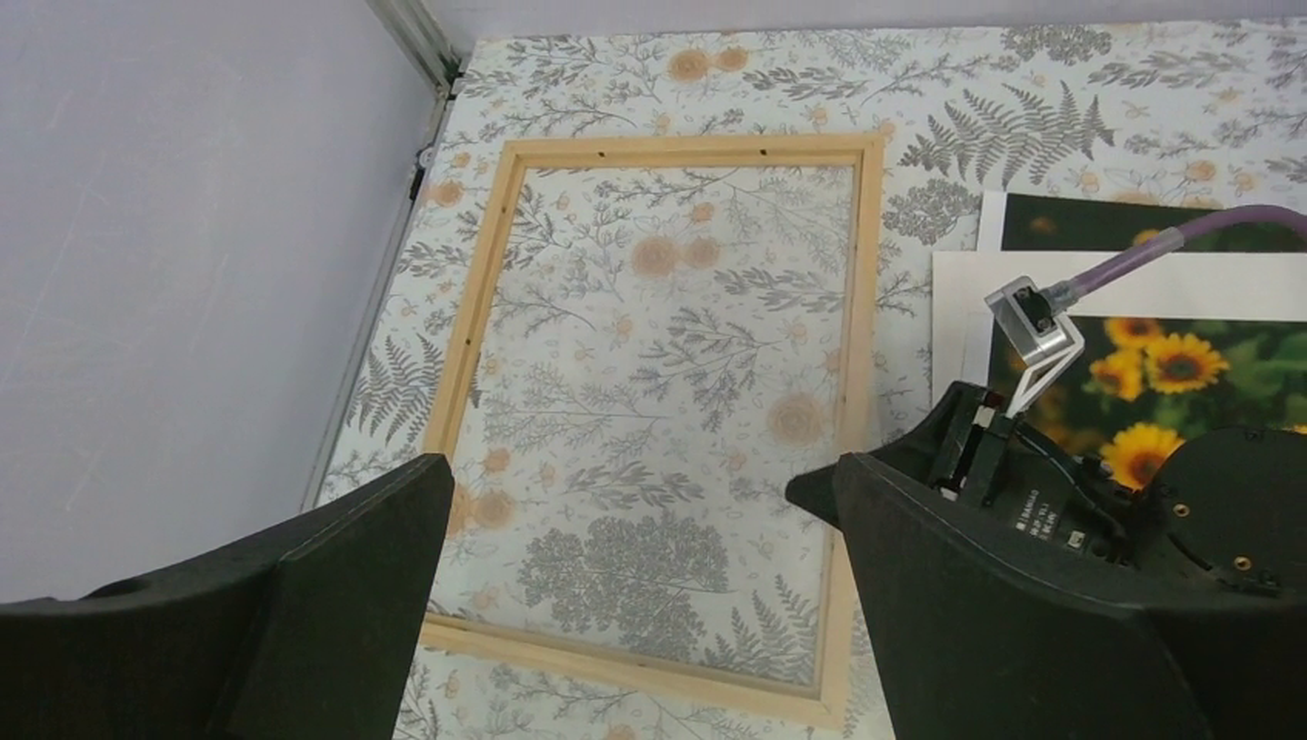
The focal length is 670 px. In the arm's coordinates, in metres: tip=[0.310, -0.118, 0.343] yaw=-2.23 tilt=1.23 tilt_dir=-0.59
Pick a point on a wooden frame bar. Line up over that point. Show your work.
Wooden frame bar: at (809, 705)
Spot straight below the gripper: (749, 569)
Gap right in the picture ≈ 0.035 m
Gap up in the picture ≈ -0.084 m
Picture right, in the arm's axes = (cos(yaw), sin(yaw)) = (cos(-2.23), sin(-2.23)) = (-0.612, -0.790)
Picture up, in the arm's axes = (-sin(yaw), cos(yaw)) = (0.790, -0.612)
Move = gap right · picture right + gap up · picture up = 0.035 · (-0.612, -0.790) + (-0.084) · (0.790, -0.612) = (-0.088, 0.024) m
Goal = tip + move = (0.310, -0.118) + (-0.088, 0.024) = (0.222, -0.094) m
Length of the move = √((-0.088)² + 0.024²) = 0.091 m
Lined up already (within 0.02 m)? 0.091 ≥ 0.02, so no
